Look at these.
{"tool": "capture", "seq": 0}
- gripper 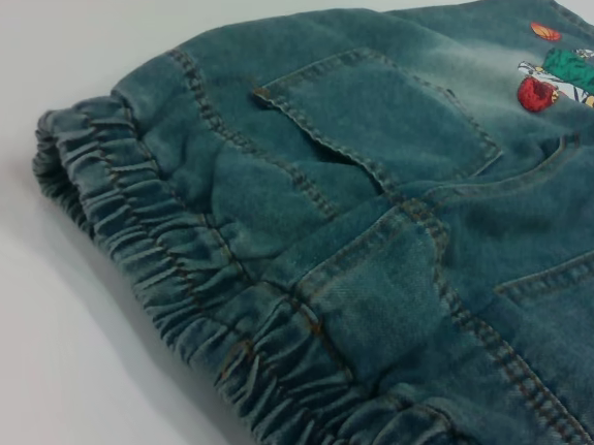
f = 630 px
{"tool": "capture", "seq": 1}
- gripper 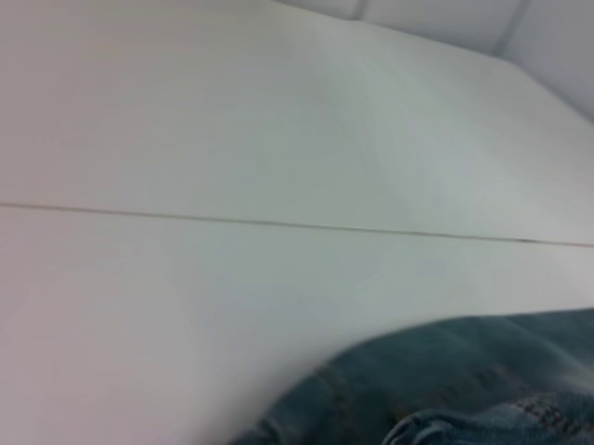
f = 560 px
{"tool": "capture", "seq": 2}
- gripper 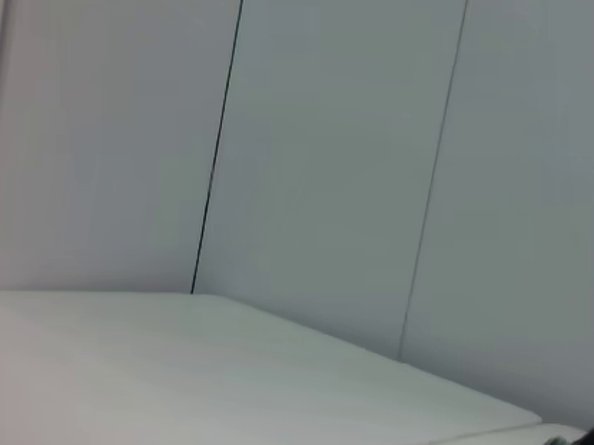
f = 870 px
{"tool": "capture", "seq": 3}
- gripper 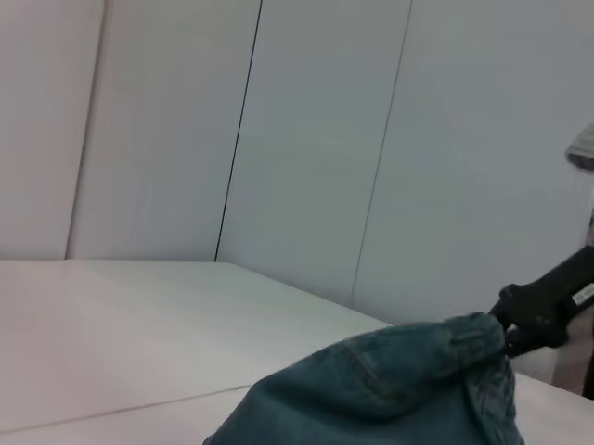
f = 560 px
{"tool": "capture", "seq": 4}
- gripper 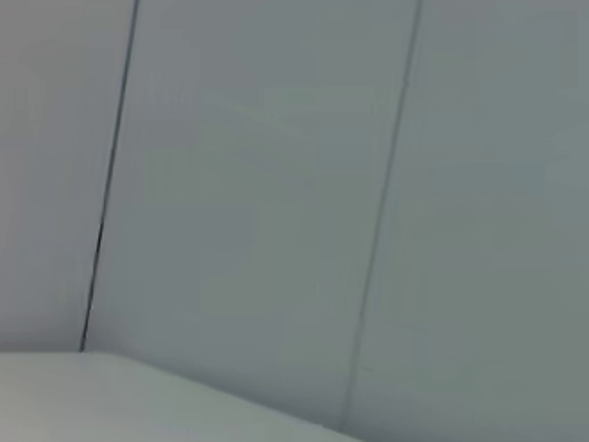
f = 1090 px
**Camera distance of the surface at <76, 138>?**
1.312 m

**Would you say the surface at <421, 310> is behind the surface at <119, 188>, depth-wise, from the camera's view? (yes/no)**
no

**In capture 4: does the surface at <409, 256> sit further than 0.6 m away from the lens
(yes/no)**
yes

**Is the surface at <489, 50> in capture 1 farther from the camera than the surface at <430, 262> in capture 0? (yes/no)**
yes

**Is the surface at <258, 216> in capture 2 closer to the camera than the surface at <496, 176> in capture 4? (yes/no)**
no

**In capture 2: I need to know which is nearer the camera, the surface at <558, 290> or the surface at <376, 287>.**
the surface at <558, 290>

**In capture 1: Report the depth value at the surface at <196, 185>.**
0.449 m

